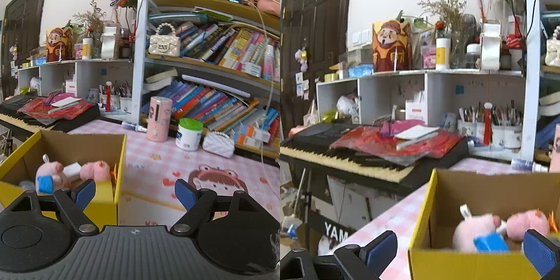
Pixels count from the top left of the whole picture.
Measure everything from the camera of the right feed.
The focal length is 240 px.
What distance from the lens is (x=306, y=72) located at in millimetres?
1856

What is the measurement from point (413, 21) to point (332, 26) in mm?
785

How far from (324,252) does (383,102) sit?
3.047ft

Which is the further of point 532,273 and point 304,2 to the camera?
point 304,2

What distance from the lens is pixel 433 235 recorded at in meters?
0.357

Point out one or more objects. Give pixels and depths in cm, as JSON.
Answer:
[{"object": "yellow box", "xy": [476, 269], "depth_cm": 20.1}]

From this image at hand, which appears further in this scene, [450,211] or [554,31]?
[554,31]

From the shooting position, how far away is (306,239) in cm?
123.3

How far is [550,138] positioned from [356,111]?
0.976 metres

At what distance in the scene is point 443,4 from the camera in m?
0.856

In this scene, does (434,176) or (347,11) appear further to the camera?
(347,11)

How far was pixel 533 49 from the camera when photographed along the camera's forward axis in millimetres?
634

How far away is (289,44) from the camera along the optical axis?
198.0cm

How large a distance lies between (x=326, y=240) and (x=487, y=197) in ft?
3.734

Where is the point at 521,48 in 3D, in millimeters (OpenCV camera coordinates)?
(342, -341, 756)

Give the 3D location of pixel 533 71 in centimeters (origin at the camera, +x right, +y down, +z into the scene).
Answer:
(33.2, -22.0, 65.0)

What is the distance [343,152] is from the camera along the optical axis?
88.3 centimetres

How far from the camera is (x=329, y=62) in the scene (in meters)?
1.646
